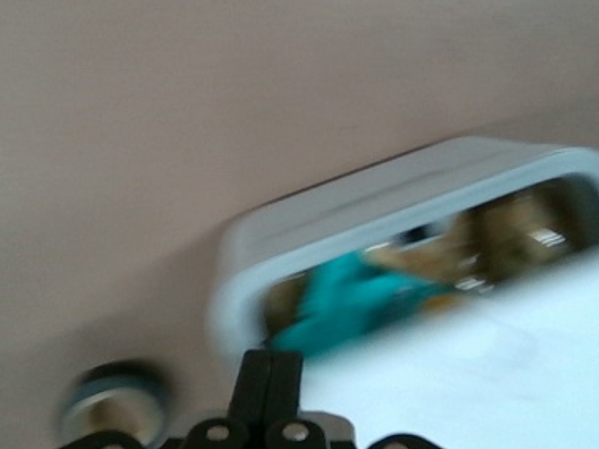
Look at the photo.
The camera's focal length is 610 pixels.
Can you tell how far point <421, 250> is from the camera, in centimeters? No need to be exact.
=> The z-distance from the camera to point <421, 250> is 22cm.
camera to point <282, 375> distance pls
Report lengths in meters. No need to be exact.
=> The camera sees point <282, 375> at a depth of 0.15m.
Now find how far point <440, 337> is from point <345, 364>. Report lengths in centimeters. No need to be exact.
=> Straight-line distance, point <345, 364> to point <440, 337>: 3cm.
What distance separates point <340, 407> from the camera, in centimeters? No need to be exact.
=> In this image, the depth of point <340, 407> is roughly 20cm.
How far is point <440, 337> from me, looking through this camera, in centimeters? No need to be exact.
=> Point <440, 337> has a depth from the camera of 20cm.
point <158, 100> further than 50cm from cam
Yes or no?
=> no
